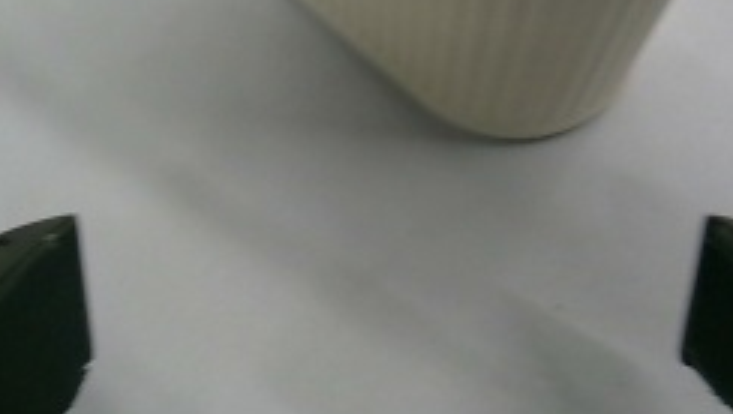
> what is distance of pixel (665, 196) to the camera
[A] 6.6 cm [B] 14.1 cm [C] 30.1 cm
B
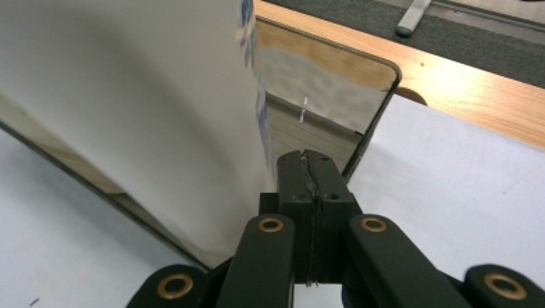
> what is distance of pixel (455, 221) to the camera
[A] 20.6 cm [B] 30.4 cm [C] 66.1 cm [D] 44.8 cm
A
